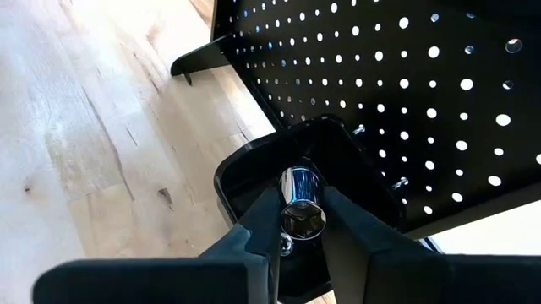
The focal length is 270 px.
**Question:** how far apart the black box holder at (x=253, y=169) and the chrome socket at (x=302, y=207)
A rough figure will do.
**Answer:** Straight line: 10 cm.

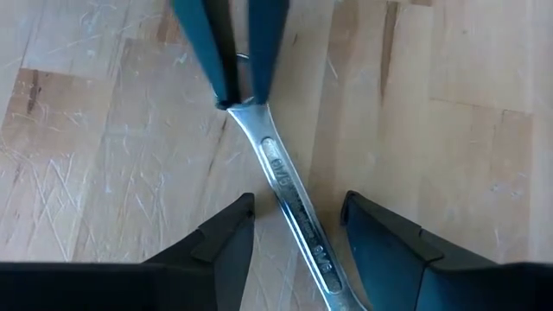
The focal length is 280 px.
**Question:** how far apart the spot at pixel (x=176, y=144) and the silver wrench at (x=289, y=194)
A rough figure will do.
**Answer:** Straight line: 5 cm.

